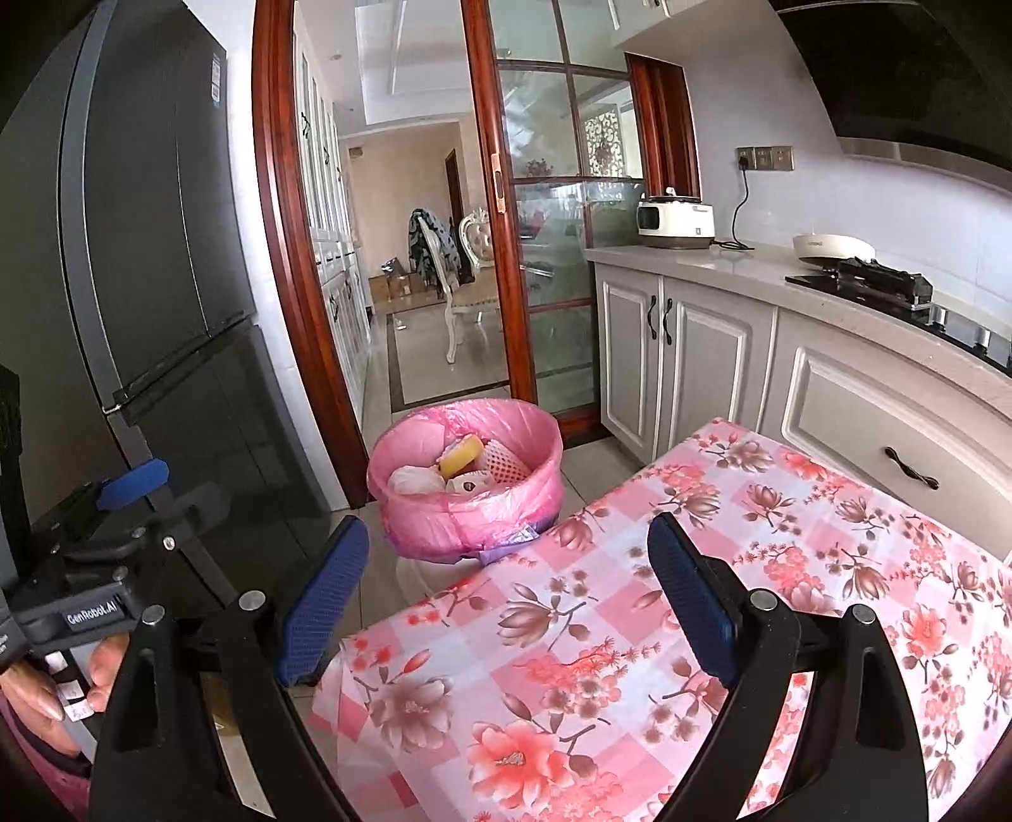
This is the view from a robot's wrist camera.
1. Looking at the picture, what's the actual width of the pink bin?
21.2 centimetres
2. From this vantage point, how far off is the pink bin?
37.5 centimetres
